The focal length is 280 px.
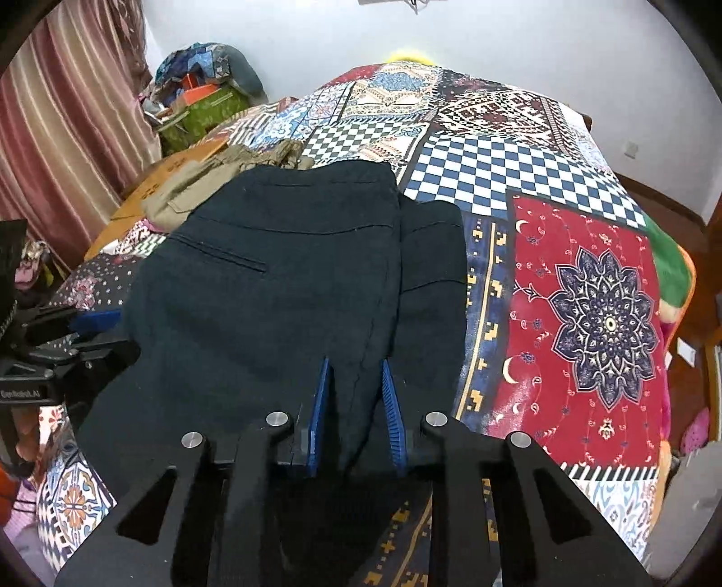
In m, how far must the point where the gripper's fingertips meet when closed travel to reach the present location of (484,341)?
0.079

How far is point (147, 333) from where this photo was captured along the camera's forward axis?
144mm

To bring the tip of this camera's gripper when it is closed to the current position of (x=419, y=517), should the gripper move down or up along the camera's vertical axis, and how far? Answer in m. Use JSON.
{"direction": "down", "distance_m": 0.067}

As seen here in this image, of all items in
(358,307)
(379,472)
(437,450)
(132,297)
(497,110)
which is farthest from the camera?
(497,110)

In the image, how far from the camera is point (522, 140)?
239mm

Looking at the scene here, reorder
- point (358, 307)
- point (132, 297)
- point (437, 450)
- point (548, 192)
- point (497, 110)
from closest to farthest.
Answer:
point (437, 450) → point (358, 307) → point (132, 297) → point (548, 192) → point (497, 110)

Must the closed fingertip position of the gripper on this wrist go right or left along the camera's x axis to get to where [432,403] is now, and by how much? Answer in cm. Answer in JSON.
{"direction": "right", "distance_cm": 2.5}

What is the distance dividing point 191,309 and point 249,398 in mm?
70

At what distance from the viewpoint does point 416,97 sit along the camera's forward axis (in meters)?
0.402

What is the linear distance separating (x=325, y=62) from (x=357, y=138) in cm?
120.9

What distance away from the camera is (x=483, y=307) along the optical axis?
0.157 meters

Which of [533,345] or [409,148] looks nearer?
[533,345]

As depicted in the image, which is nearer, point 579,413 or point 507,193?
point 579,413

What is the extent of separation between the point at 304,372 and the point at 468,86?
570 millimetres

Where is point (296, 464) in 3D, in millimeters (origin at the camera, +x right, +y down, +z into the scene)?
(-14, 41, 60)

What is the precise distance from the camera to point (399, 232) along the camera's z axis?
0.155 m

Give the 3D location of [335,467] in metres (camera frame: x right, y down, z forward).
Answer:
(-0.007, 0.064, 0.092)

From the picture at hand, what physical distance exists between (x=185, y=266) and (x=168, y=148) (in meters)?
1.813

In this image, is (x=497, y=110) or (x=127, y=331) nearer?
(x=127, y=331)

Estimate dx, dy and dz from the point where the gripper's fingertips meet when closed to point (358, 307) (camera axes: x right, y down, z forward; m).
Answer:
(0.001, -0.033, 0.000)

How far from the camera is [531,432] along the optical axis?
0.384 ft

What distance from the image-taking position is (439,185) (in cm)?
20.9

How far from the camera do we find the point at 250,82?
3.891 feet

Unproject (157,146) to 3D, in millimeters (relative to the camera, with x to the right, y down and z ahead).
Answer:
(-1234, -968, 1234)

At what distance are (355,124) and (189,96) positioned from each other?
1349 mm

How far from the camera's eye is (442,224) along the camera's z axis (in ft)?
0.514

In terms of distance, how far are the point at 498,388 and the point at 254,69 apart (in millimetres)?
1866
